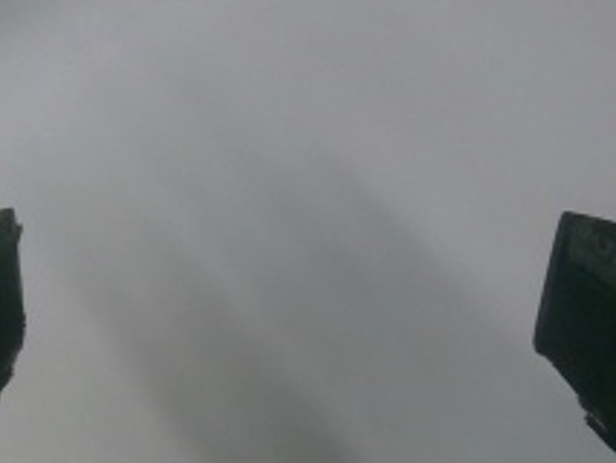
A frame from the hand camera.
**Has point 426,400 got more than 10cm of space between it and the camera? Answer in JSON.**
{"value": true}

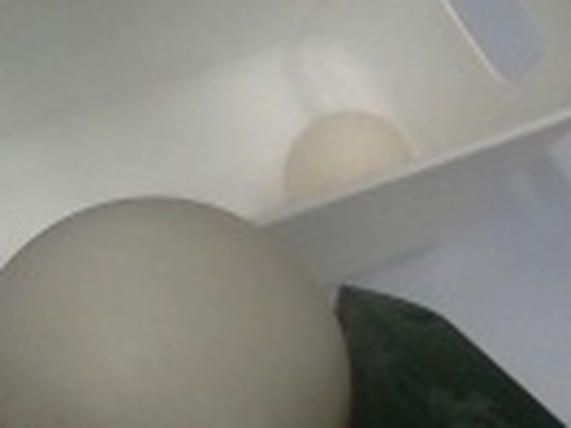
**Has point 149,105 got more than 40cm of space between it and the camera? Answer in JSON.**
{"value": false}

